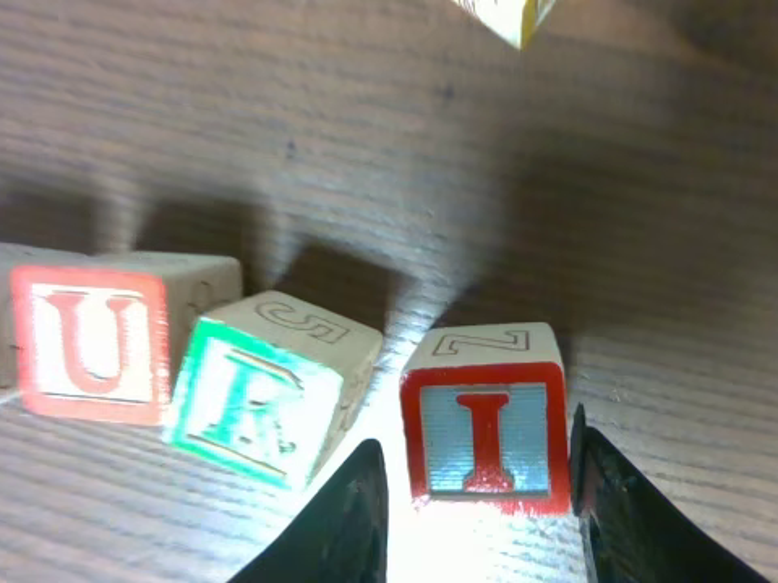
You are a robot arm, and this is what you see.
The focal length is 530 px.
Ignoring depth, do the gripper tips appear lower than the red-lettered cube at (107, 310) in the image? Yes.
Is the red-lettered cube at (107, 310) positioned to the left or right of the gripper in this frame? Left, as far as I can tell.
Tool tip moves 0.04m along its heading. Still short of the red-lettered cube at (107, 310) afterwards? No
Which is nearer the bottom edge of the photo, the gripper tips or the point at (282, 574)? The point at (282, 574) is closer to the bottom edge than the gripper tips.
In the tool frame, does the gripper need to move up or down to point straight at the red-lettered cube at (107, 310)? Move the gripper up.
